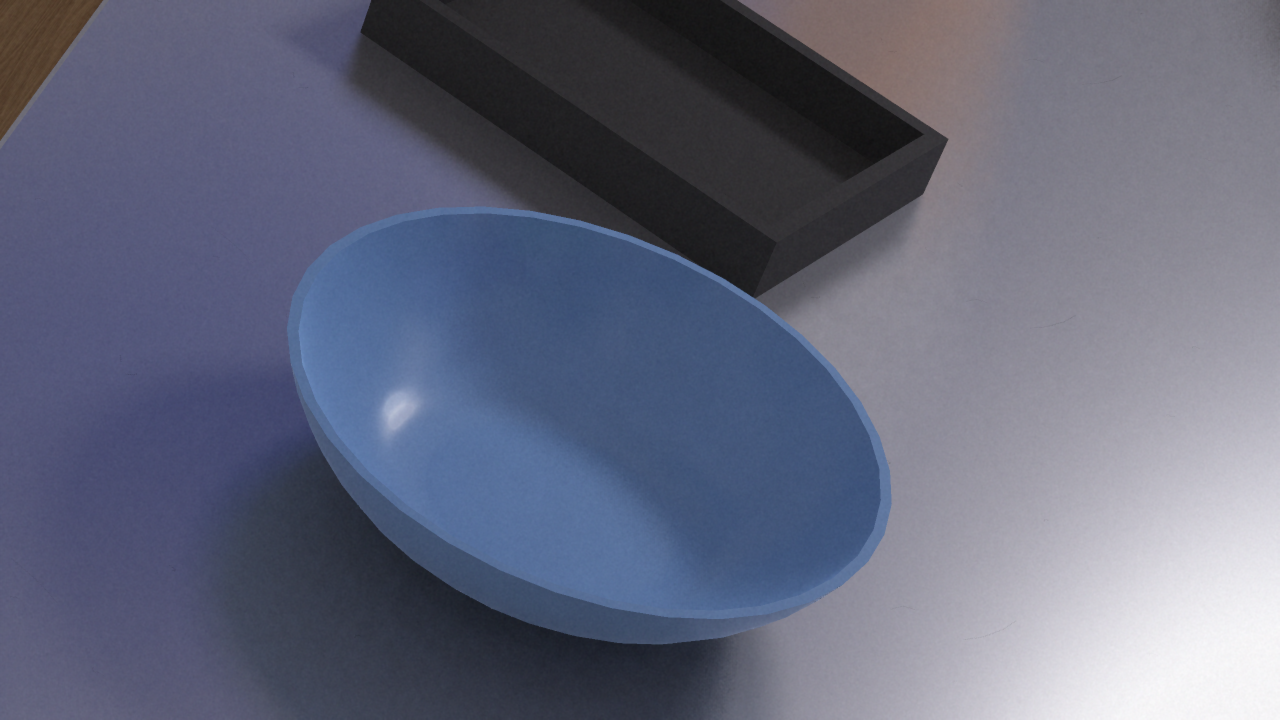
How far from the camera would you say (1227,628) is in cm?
102.3

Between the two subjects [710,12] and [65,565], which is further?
[710,12]

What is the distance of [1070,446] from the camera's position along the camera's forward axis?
1.07m

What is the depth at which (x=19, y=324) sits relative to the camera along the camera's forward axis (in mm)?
950

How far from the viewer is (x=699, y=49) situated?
3.854 feet

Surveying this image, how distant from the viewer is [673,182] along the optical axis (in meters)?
1.07

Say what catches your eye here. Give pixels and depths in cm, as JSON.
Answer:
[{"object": "bowl", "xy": [584, 425], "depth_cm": 99.0}]

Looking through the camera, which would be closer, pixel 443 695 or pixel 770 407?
pixel 443 695

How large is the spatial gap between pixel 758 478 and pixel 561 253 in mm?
82

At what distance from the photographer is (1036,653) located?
0.98 m

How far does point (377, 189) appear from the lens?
1055 mm

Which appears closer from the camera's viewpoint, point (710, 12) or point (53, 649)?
point (53, 649)

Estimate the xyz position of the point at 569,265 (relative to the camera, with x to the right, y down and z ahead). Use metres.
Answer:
(-0.019, -0.026, 0.999)

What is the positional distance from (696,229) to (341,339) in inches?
6.26

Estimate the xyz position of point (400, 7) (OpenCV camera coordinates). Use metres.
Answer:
(-0.072, -0.106, 1.108)

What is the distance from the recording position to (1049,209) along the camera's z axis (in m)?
1.18

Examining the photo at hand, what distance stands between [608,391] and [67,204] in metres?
0.15
